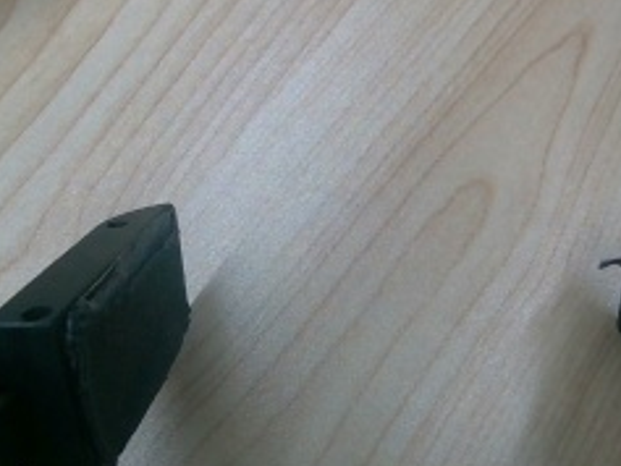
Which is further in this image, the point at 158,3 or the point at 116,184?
the point at 158,3

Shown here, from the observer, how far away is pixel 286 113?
12.2 cm

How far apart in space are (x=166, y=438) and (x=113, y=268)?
36mm

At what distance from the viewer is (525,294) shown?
10.1 centimetres

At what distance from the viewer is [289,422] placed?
0.309 ft

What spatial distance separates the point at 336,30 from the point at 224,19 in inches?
1.04

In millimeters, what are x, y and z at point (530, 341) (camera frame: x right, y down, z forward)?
(39, 19, 97)

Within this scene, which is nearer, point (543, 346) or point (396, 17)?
point (543, 346)

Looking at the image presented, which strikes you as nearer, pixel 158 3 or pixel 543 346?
pixel 543 346

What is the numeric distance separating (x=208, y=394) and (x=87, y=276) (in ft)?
0.117

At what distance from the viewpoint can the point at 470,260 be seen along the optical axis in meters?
0.104

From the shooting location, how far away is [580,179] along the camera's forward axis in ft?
0.361

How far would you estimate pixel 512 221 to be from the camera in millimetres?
107

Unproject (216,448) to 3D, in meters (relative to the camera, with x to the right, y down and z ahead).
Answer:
(-0.015, 0.035, 0.094)

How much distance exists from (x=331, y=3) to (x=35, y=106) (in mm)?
70

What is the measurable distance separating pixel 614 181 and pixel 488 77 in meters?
0.035

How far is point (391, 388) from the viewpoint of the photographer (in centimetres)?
9.5

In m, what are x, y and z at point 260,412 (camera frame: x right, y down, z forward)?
(-0.008, 0.030, 0.096)

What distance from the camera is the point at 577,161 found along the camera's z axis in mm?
112

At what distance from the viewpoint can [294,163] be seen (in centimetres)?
11.7

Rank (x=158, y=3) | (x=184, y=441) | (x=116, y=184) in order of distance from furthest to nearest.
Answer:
(x=158, y=3), (x=116, y=184), (x=184, y=441)

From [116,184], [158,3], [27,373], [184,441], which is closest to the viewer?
[27,373]

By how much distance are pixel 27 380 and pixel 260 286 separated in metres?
0.047
